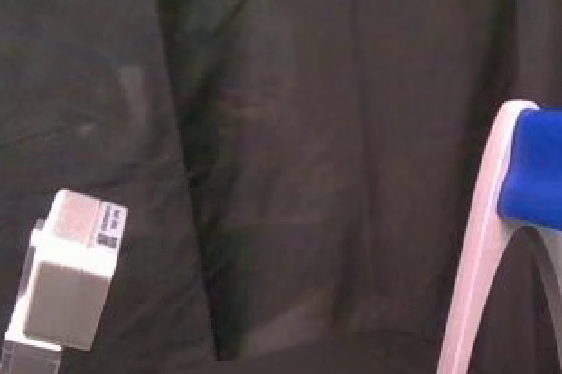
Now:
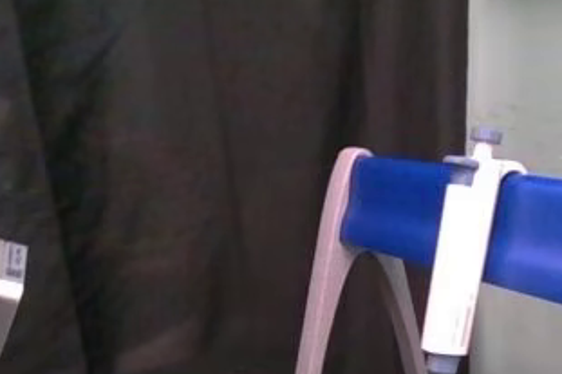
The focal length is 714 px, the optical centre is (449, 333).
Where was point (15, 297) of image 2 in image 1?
[105, 272]
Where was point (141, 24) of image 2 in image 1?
out of view
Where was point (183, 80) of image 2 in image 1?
[321, 37]
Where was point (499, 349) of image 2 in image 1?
out of view
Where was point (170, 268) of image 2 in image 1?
[302, 244]
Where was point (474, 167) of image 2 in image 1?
out of view
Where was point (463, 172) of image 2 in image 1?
out of view
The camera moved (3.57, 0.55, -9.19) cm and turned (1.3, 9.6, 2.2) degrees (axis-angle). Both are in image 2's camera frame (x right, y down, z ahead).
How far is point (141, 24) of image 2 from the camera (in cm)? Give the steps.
Same point in image 1: out of view, so can't triangulate
Depth by eye ≈ 71.3 cm
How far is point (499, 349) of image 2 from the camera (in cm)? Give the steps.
Same point in image 1: out of view, so can't triangulate
Depth by eye ≈ 103.2 cm
